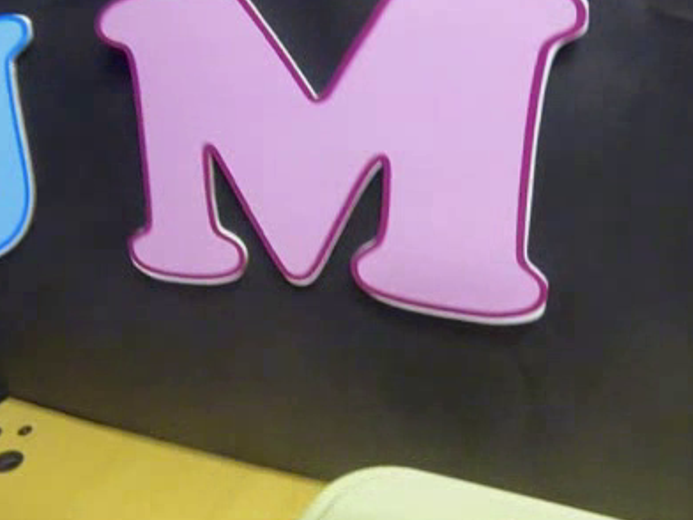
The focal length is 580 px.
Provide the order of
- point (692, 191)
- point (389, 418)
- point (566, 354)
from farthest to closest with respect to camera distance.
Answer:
1. point (389, 418)
2. point (566, 354)
3. point (692, 191)

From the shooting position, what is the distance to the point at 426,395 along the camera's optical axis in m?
0.478

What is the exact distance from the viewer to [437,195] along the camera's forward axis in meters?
0.382

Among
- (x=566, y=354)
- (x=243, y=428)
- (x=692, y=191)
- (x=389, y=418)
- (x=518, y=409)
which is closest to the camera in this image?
(x=692, y=191)

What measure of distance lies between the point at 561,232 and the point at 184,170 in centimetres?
27.9

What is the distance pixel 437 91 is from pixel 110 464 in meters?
0.630

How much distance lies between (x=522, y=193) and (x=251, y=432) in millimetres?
424

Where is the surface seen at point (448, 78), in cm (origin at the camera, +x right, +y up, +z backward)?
(6.4, 13.7, -35.0)

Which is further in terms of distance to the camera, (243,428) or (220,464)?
(220,464)

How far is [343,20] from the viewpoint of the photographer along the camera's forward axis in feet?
1.160

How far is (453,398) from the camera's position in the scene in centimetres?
47.0

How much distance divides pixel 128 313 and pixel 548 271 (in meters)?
0.391

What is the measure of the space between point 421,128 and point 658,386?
0.932ft

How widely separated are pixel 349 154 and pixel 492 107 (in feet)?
0.340

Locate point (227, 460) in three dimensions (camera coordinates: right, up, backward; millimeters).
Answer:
(-154, -286, -673)

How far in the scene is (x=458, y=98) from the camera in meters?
0.352

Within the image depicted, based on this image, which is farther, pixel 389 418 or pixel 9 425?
pixel 9 425

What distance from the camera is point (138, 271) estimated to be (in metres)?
0.497

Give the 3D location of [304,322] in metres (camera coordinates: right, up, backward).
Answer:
(-0.034, -0.059, -0.472)

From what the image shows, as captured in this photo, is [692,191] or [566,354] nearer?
[692,191]

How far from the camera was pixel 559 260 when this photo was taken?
379mm

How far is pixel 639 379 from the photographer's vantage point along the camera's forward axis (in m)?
0.399

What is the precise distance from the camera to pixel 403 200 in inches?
15.41
